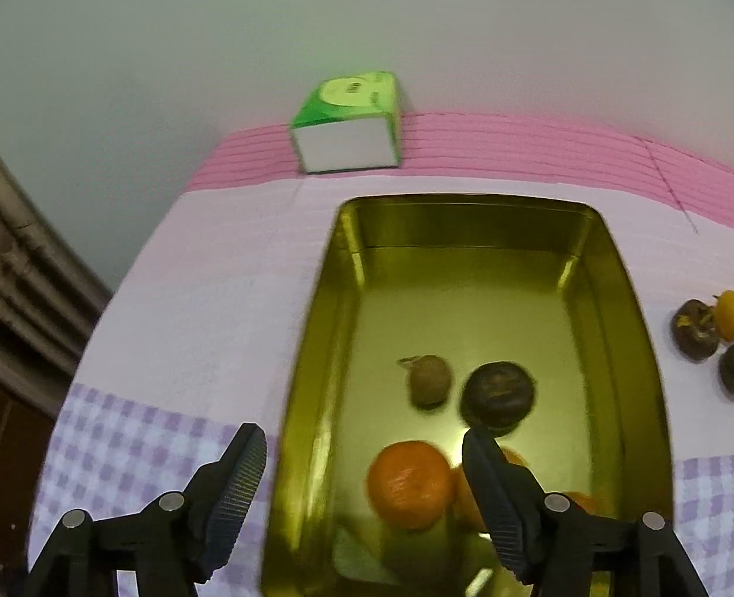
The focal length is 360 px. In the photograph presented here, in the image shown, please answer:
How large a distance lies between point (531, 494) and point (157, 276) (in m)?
0.33

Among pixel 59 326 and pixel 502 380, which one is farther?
pixel 59 326

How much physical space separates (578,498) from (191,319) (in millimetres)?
276

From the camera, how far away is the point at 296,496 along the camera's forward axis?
0.15 metres

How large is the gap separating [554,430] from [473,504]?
0.224ft

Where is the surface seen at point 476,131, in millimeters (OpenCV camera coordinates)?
(123, -191, 364)

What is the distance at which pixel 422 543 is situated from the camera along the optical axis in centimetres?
14.4

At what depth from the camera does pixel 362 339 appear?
0.722 ft

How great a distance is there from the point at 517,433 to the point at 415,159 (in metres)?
0.27

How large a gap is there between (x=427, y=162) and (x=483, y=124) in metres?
0.11

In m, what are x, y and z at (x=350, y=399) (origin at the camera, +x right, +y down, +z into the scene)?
(-0.009, 0.057, 0.197)

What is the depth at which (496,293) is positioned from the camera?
22.7 cm

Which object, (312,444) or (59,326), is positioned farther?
(59,326)

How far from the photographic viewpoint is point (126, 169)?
52.7cm

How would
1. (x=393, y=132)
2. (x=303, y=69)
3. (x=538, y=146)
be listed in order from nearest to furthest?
(x=393, y=132)
(x=538, y=146)
(x=303, y=69)

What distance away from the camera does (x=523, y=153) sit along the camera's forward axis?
0.33 meters

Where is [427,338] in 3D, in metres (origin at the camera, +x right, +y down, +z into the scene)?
(0.036, 0.024, 0.214)

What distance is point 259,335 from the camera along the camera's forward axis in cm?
23.4

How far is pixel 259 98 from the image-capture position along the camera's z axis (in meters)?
0.41

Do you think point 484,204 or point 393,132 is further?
point 393,132

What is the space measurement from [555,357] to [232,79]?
47.8 centimetres

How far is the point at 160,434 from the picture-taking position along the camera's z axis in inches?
7.80

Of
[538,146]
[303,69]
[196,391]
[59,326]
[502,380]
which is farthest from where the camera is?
[59,326]
